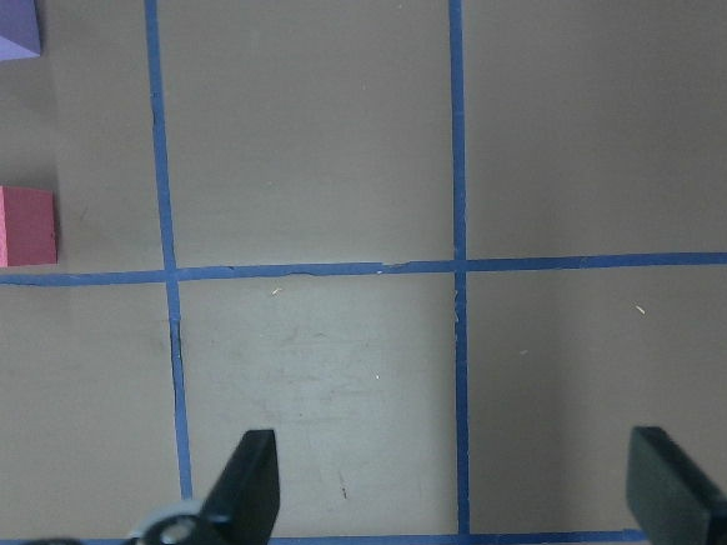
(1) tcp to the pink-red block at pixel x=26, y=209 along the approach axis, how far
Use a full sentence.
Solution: The forward distance from the fingertips along the tool axis to the pink-red block at pixel x=26, y=209 is 0.302 m.
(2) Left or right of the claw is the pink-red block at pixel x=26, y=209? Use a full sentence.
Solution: The pink-red block at pixel x=26, y=209 lies to the gripper's left.
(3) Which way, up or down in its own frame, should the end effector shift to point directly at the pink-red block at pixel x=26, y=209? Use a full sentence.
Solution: To aim directly at the pink-red block at pixel x=26, y=209, the end effector must shift, in its own frame, up.
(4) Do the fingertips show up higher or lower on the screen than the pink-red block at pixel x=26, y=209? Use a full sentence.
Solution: The fingertips are lower in the picture.
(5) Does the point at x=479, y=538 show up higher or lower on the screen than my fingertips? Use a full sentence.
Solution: The point at x=479, y=538 is lower in the photo.
